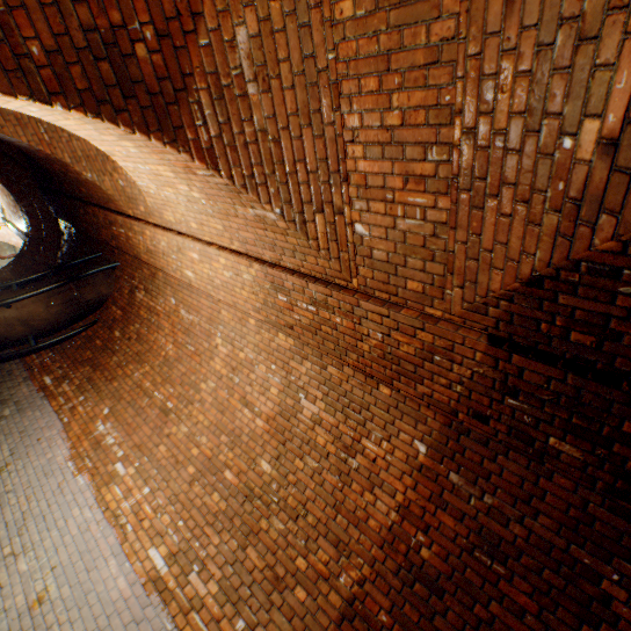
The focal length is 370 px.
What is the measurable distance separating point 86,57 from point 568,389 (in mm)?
3798

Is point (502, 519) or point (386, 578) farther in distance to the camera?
point (386, 578)

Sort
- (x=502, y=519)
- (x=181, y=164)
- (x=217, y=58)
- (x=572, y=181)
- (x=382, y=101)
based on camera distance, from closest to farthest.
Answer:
(x=572, y=181) → (x=382, y=101) → (x=217, y=58) → (x=502, y=519) → (x=181, y=164)

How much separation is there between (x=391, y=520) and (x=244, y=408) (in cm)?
242

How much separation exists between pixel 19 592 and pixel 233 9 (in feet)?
19.5

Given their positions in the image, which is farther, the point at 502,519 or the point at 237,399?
the point at 237,399

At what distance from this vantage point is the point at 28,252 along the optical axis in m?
11.2

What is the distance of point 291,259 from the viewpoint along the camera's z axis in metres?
3.66

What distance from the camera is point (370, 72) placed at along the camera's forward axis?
2.21m

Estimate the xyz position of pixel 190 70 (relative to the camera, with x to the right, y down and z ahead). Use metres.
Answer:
(-0.87, -1.73, 2.72)

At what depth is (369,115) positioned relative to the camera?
2.34m

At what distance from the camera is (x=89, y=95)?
2786 mm

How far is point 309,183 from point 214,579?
13.2 ft

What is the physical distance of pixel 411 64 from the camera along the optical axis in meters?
2.01

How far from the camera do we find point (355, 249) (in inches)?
118

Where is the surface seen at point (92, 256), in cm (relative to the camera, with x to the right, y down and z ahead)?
(-516, -135, 899)

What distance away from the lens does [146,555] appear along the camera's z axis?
14.0 feet

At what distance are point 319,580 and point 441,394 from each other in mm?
2272

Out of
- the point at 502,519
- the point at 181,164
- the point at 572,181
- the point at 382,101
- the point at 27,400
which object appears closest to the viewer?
the point at 572,181

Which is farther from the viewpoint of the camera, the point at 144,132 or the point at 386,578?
the point at 386,578

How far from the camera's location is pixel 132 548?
4362 millimetres

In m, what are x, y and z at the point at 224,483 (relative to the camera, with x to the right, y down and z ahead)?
(-1.12, 2.10, 4.67)

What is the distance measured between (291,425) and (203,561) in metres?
1.70
